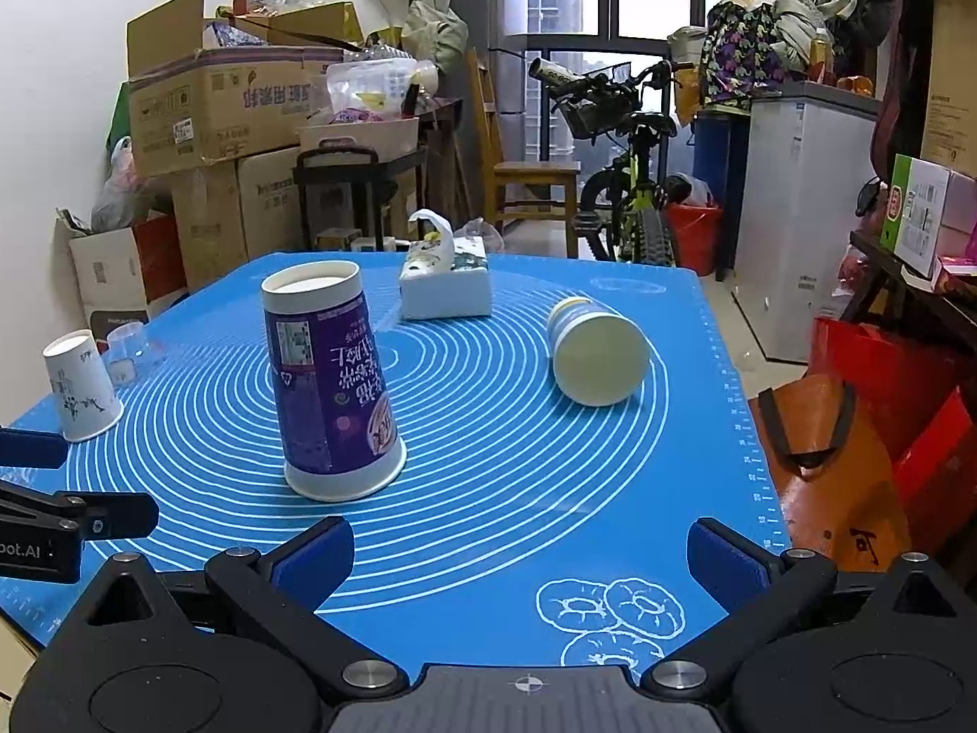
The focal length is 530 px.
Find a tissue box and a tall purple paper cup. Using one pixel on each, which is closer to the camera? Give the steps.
Tissue box: pixel (461, 289), depth ≈ 49.5 cm
Tall purple paper cup: pixel (344, 448), depth ≈ 27.3 cm
Comparison: 27.3 < 49.5
Closer to the camera: tall purple paper cup
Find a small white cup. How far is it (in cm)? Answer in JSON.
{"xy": [83, 391], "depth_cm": 30.8}
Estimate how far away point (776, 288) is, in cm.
137.0
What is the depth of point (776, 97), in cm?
124.8
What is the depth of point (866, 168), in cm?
105.7
